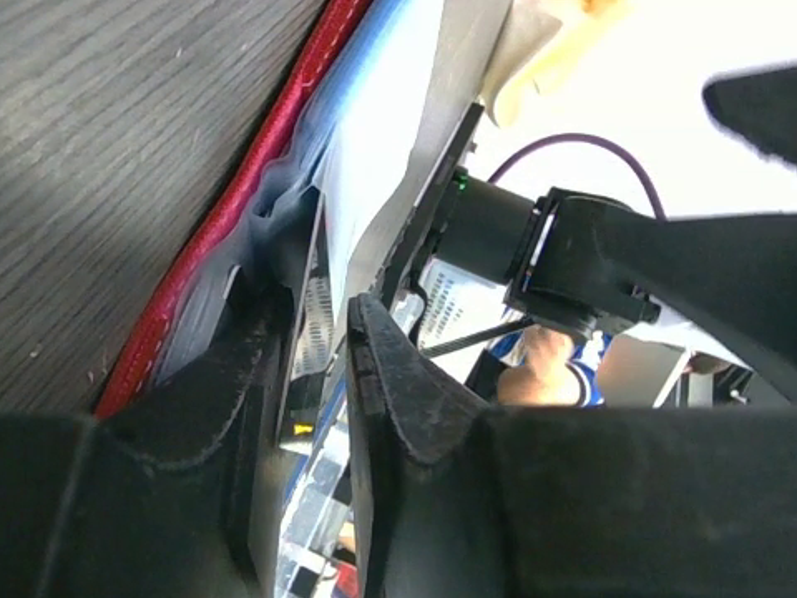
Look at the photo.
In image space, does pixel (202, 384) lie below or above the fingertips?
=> below
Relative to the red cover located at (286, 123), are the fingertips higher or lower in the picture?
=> lower
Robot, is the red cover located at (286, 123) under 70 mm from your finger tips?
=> yes
